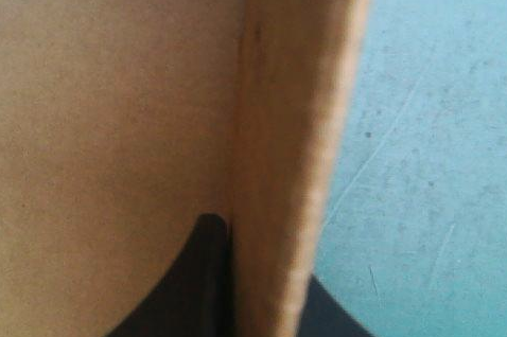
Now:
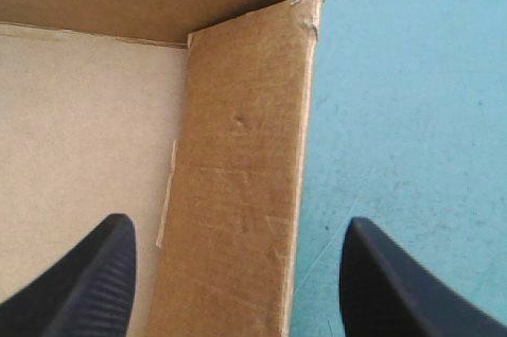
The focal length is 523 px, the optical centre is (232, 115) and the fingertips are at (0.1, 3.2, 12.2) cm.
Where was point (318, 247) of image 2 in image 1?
[356, 163]
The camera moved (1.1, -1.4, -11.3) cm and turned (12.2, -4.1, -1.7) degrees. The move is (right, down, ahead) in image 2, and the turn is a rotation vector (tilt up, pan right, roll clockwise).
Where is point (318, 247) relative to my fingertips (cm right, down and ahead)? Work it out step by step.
Same point in image 1: (356, 163)
Lens distortion: small
Without the rotation = (356, 163) rotated by (-12.2, 4.1, 1.7) degrees = (400, 286)
Disparity in x = 400 - 318 = 82 px
Pixels from centre = 400 - 232 = 168 px
Depth = (focal length × move right - pixels from centre × move ahead) / disparity = (523 × 1.1 - 168 × (-11.3)) / 82 = (575.3 - (-1898.4)) / 82 = 2473.7 / 82 = 30.2 cm
Right of the camera = (x - centre x) × depth / focal length = (318 - 232) × 30.2 / 523 = 5.0 cm
Down from the camera = (y - centre y) × depth / focal length = (247 - 115) × 30.2 / 523 = 7.6 cm
Offset = (right, down, depth) - fingertips = (5.0, 7.6, 30.2) - (0.1, 3.2, 12.2) = (4.9, 4.4, 18.0) cm
If I closed now, would that point be between the fingertips? no
